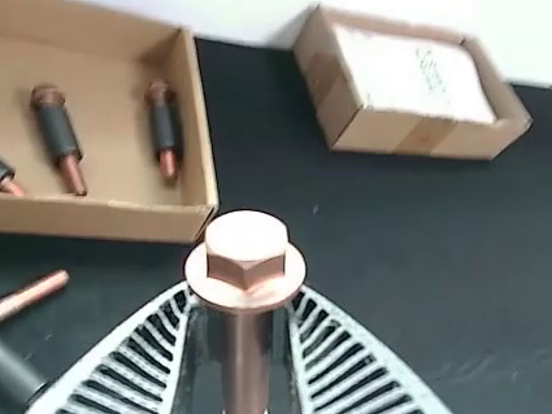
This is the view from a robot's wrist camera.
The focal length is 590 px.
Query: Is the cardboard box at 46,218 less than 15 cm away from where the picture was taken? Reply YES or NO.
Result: NO
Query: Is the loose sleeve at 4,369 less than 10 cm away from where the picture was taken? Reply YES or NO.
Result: NO
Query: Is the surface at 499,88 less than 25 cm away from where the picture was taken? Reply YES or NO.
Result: NO
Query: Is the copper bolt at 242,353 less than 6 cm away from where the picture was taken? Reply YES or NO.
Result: NO
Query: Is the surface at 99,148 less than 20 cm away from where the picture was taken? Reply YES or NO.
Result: NO
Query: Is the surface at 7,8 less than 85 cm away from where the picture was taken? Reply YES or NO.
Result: YES
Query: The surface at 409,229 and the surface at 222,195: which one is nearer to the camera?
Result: The surface at 222,195
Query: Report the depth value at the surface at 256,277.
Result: 11.3 cm
